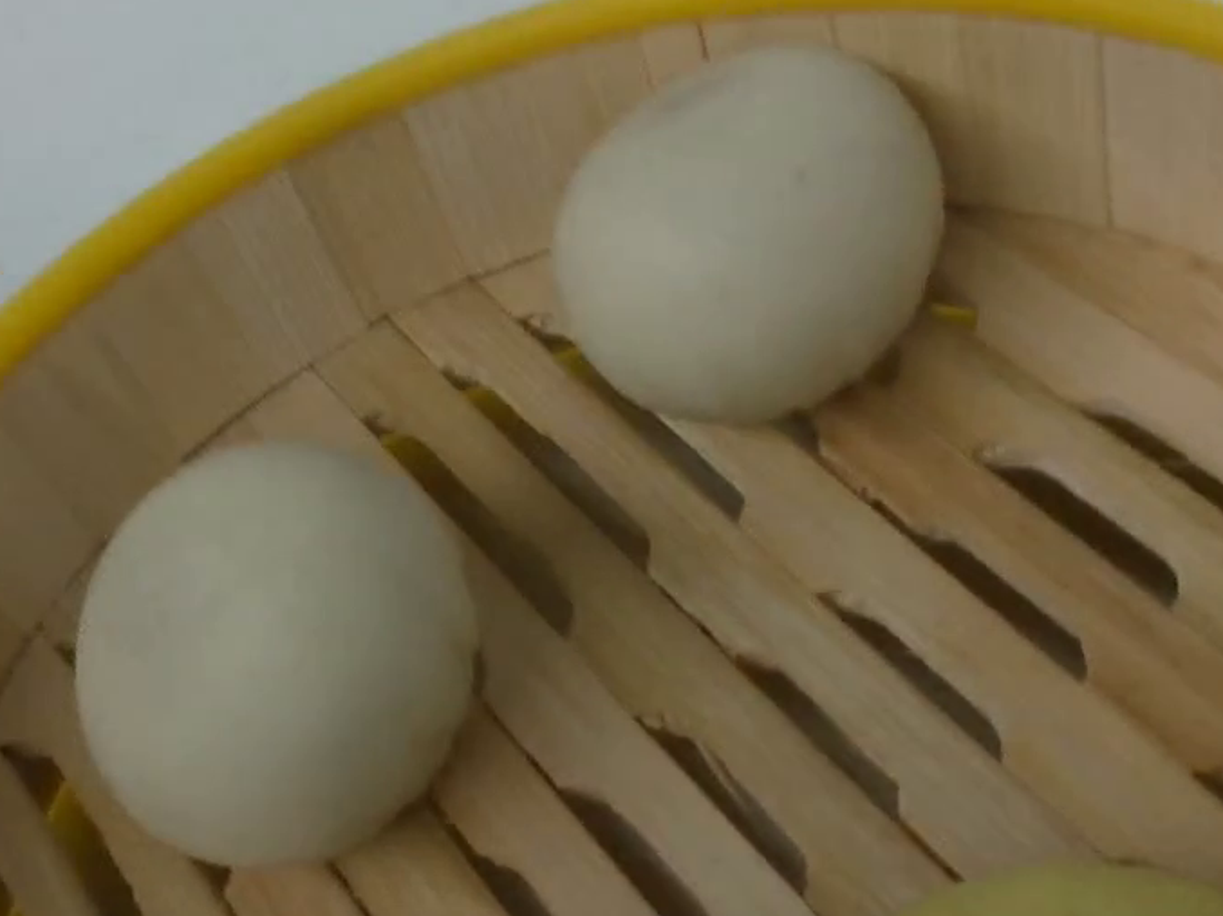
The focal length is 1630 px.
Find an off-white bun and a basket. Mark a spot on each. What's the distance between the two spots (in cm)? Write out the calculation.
Off-white bun: pixel (275, 620), depth ≈ 19.2 cm
Basket: pixel (1198, 588), depth ≈ 20.4 cm
Gap across the image ≈ 11.3 cm
Depth gap = 20.4 − 19.2 = 1.2 cm
Straight-line distance = √(gap across the image² + depth gap²) = √(11.3² + 1.2²) = 11.4 cm
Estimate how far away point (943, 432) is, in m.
0.226
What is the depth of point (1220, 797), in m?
0.191
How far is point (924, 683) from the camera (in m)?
0.211
